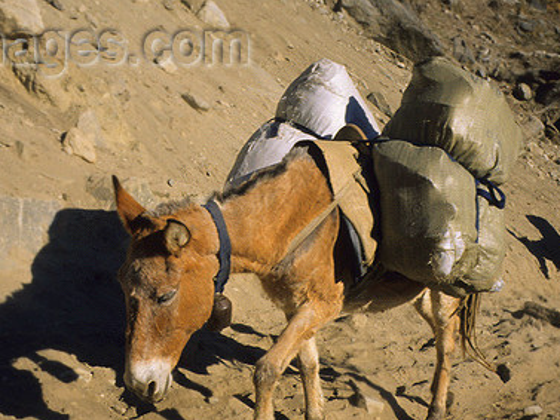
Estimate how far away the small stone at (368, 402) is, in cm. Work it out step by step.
Edge pixels: (351, 398), (384, 410)
Physical size ≈ 29.7 cm
Size in the image = sqrt((384 - 351)^2 + (410 - 398)^2) = 35 px
Focal length ≈ 560 px
Depth = focal length * physical size / size in the image = 560 * 29.7 / 35 = 475.2 cm
